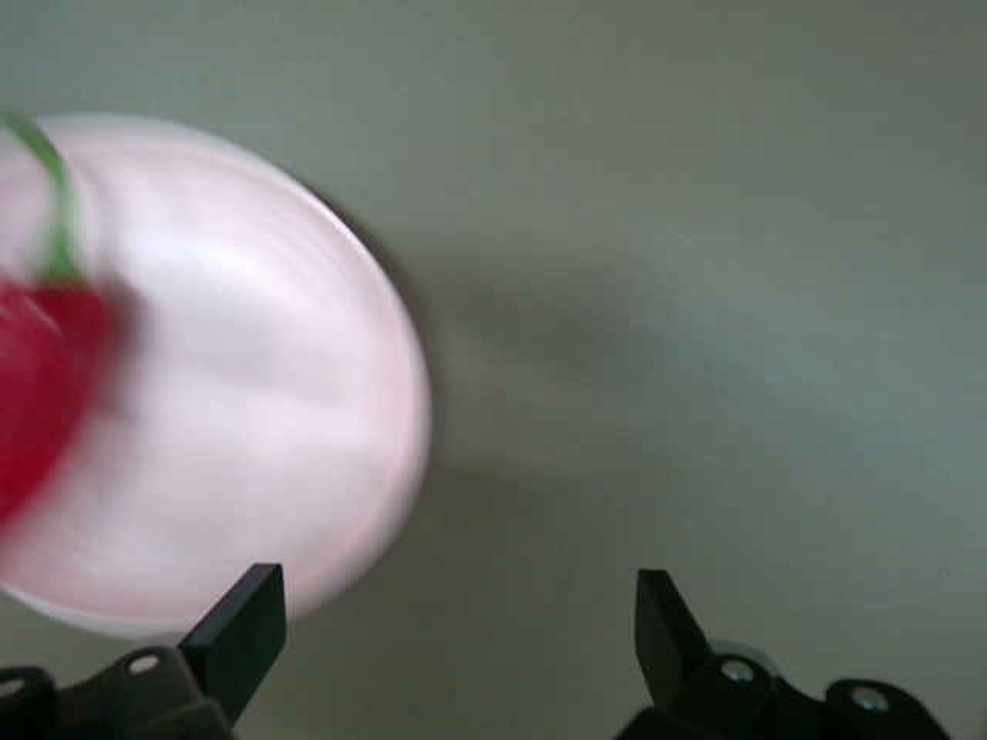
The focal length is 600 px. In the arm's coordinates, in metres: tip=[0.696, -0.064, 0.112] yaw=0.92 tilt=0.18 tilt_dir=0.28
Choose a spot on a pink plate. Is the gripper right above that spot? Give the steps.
Pink plate: at (255, 432)
Where the gripper would land: (439, 464)
Offset right in the image ≈ -0.077 m
Offset up in the image ≈ 0.023 m
Image right, in the arm's axes = (cos(yaw), sin(yaw)) = (cos(0.92), sin(0.92)) = (0.606, 0.796)
Image up, in the arm's axes = (-sin(yaw), cos(yaw)) = (-0.796, 0.606)
Move = offset right · image right + offset up · image up = -0.077 · (0.606, 0.796) + 0.023 · (-0.796, 0.606) = (-0.065, -0.047) m
New position = tip + move = (0.696, -0.064) + (-0.065, -0.047) = (0.631, -0.111) m
Distance to move = √((-0.065)² + (-0.047)²) = 0.080 m
Lined up (within 0.02 m)? 0.080 ≥ 0.02, so no
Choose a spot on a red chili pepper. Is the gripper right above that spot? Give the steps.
Red chili pepper: at (56, 319)
Where the gripper would land: (439, 464)
Offset right in the image ≈ -0.134 m
Offset up in the image ≈ 0.075 m
Image right, in the arm's axes = (cos(yaw), sin(yaw)) = (cos(0.92), sin(0.92)) = (0.606, 0.796)
Image up, in the arm's axes = (-sin(yaw), cos(yaw)) = (-0.796, 0.606)
Move = offset right · image right + offset up · image up = -0.134 · (0.606, 0.796) + 0.075 · (-0.796, 0.606) = (-0.141, -0.061) m
New position = tip + move = (0.696, -0.064) + (-0.141, -0.061) = (0.555, -0.125) m
Distance to move = √((-0.141)² + (-0.061)²) = 0.154 m
Lined up (within 0.02 m)? 0.154 ≥ 0.02, so no
